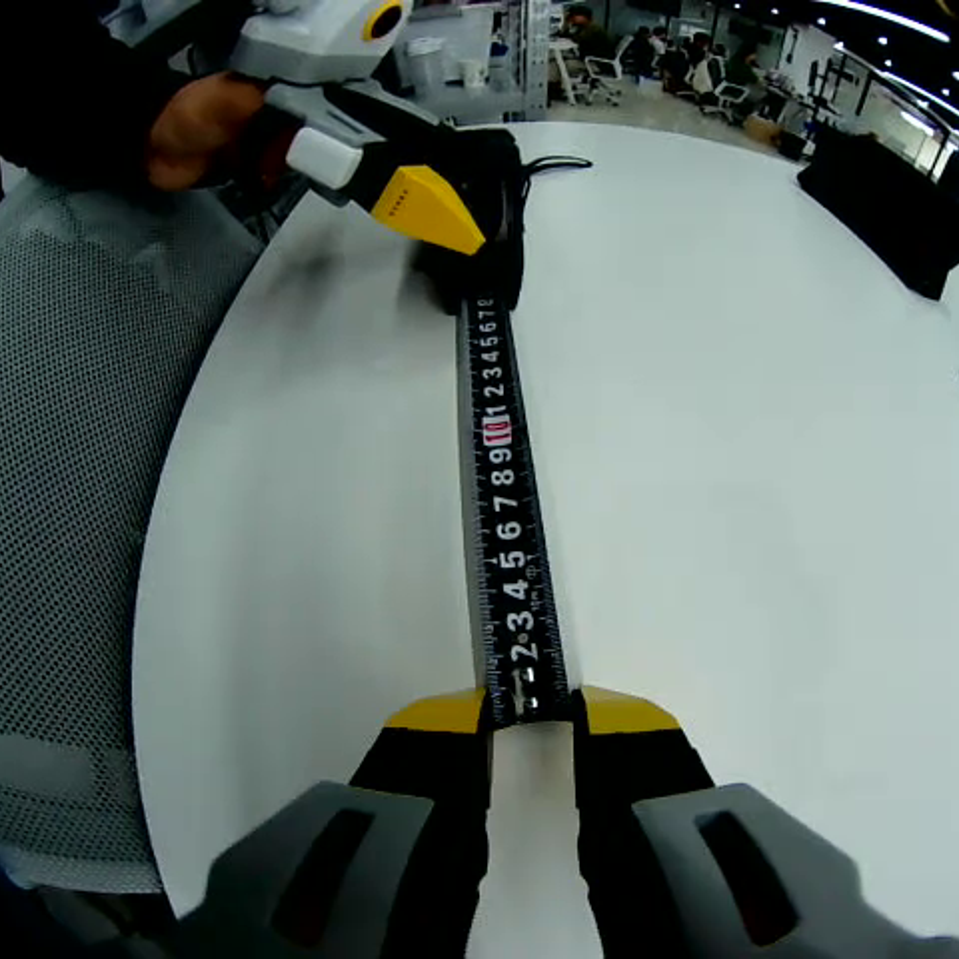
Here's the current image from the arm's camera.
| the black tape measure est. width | 1in |
